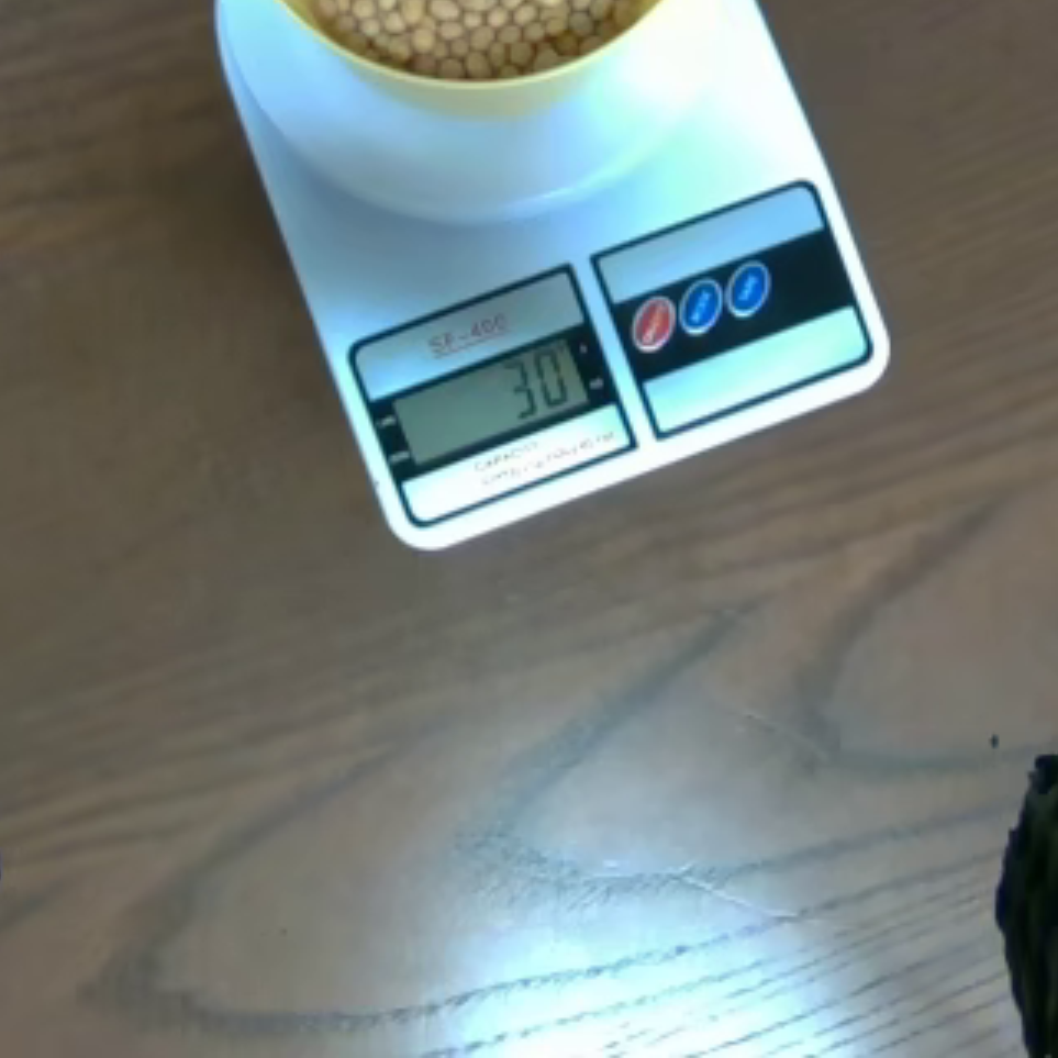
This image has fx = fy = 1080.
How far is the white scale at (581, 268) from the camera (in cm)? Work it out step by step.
Real span ≈ 15.0 cm
Opposite edges: (292, 254), (785, 76)
Apparent span = √((785 - 292)² + (254 - 76)²) = 524 px
Depth = focal length × real span / apparent span = 1080 × 15.0 / 524 = 30.9 cm
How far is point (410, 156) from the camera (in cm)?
28.5
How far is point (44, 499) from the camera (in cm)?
32.1
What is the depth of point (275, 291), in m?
0.327
